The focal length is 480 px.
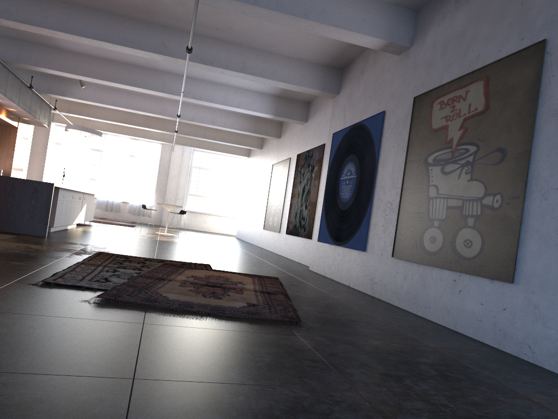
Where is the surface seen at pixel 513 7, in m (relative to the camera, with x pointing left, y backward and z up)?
(-2.06, -4.66, 2.05)

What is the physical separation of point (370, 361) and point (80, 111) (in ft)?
52.0

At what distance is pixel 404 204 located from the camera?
6162 millimetres

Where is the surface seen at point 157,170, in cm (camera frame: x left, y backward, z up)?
(659, -2233, 229)

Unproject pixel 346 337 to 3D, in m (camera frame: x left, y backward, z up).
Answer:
(-0.37, -3.74, -0.91)

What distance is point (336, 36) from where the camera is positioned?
21.8ft

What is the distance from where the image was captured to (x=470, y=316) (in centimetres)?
461

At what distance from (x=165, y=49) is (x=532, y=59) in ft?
20.8

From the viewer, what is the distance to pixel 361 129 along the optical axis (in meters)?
7.99

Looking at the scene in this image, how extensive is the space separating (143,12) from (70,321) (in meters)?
6.55

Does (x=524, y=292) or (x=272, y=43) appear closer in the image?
(x=524, y=292)

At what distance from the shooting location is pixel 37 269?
192 inches

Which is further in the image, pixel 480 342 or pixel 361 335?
pixel 480 342

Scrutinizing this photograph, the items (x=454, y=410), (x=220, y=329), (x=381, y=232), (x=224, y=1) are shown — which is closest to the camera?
(x=454, y=410)

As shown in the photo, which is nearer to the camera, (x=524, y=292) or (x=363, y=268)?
(x=524, y=292)

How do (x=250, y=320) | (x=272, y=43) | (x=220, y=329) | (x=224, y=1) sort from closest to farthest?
(x=220, y=329) → (x=250, y=320) → (x=224, y=1) → (x=272, y=43)

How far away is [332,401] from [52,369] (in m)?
1.29

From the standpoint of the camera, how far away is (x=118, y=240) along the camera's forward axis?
10109 mm

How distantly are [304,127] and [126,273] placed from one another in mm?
7946

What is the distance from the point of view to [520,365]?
364 cm

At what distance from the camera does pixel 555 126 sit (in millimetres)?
3924

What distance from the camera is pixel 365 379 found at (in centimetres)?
272

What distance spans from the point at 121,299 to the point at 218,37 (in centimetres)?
622
